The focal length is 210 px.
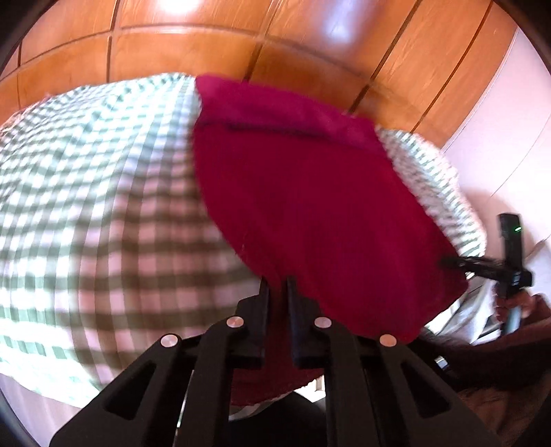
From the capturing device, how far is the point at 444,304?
0.654ft

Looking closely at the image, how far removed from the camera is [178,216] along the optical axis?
17.5 cm

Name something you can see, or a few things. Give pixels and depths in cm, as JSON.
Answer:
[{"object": "crimson garment", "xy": [310, 193], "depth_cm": 22.5}]

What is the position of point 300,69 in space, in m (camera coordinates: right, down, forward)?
(0.076, -0.463, 0.484)

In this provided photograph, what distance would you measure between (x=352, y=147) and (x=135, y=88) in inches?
16.97

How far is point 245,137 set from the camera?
10.41 inches

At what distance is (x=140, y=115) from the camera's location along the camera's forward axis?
0.244 meters

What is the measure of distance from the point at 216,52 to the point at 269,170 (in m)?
0.446

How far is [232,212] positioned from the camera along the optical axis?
178 mm

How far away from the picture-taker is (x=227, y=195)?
19.1 cm

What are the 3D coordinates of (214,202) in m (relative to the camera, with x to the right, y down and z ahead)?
(-0.054, -0.024, 0.185)

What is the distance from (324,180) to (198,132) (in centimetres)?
17.5

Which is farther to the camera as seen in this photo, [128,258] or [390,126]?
[390,126]

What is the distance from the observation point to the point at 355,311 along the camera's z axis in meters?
0.158

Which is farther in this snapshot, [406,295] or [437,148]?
[437,148]

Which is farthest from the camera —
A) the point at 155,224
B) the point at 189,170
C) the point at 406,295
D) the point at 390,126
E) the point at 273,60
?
the point at 390,126

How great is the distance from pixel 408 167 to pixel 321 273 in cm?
51.9

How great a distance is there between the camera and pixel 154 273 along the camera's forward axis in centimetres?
13.6
